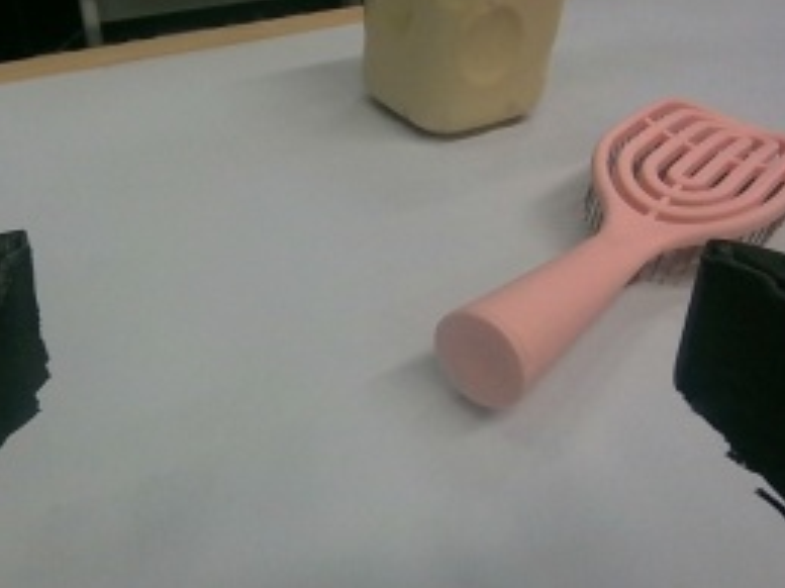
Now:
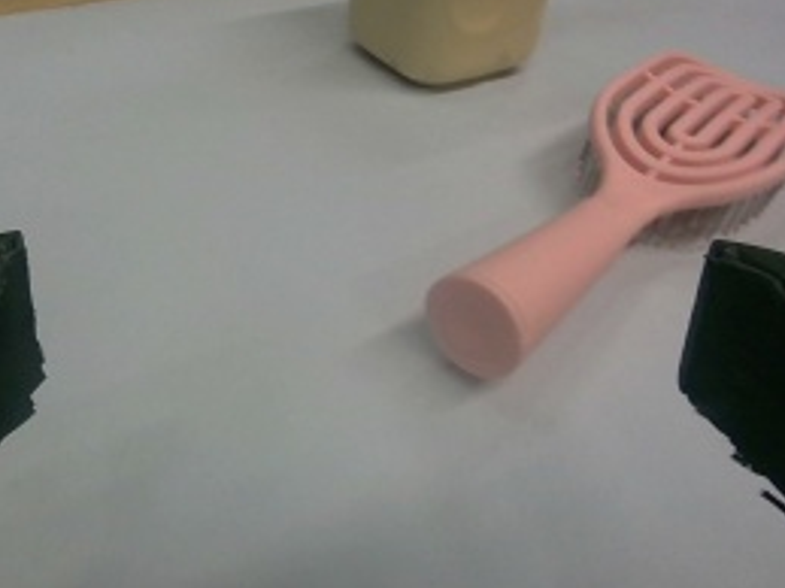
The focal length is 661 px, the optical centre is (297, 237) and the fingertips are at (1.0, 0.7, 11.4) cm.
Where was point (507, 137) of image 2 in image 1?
[515, 182]
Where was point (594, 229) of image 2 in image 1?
[596, 267]
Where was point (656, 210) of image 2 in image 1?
[657, 248]
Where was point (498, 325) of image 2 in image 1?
[502, 358]
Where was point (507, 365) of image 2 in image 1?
[512, 395]
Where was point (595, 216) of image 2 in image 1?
[598, 255]
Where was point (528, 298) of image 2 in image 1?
[531, 332]
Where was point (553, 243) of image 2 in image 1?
[555, 281]
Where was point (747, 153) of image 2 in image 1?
[744, 192]
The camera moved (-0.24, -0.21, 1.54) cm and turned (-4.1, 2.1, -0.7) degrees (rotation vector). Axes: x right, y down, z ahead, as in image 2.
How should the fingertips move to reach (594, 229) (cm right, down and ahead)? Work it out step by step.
Same point in image 1: (596, 267)
Lens distortion: small
Corrected for the turn = (596, 267) rotated by (4.1, -2.1, 0.7) degrees = (567, 223)
Disparity in x = 567 - 594 = -27 px
Pixels from centre = 567 - 297 = 270 px
Depth = (focal length * move right - pixels from centre * move ahead) / disparity = (661 * (-0.24) - 270 * 1.54) / (-27) = (-158.64 - 415.8) / (-27) = -574.44 / (-27) = 21.3 cm
Right of the camera = (x - centre x) * depth / focal length = (594 - 297) * 21.3 / 661 = 9.6 cm
Down from the camera = (y - centre y) * depth / focal length = (229 - 237) * 21.3 / 661 = -0.3 cm
Offset = (right, down, depth) - fingertips = (9.6, -0.3, 21.3) - (1.0, 0.7, 11.4) = (8.6, -1.0, 9.9) cm
Is that point where the fingertips would close? no
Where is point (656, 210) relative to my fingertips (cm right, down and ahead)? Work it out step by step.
Same point in image 1: (657, 248)
Lens distortion: small
Corrected for the turn = (657, 248) rotated by (4.1, -2.1, 0.7) degrees = (627, 205)
Disparity in x = 627 - 656 = -29 px
Pixels from centre = 627 - 297 = 330 px
Depth = (focal length * move right - pixels from centre * move ahead) / disparity = (661 * (-0.24) - 330 * 1.54) / (-29) = (-158.64 - 508.2) / (-29) = -666.84 / (-29) = 23.0 cm
Right of the camera = (x - centre x) * depth / focal length = (656 - 297) * 23.0 / 661 = 12.5 cm
Down from the camera = (y - centre y) * depth / focal length = (210 - 237) * 23.0 / 661 = -0.9 cm
Offset = (right, down, depth) - fingertips = (12.5, -0.9, 23.0) - (1.0, 0.7, 11.4) = (11.5, -1.6, 11.6) cm
Is that point where the fingertips would close? no
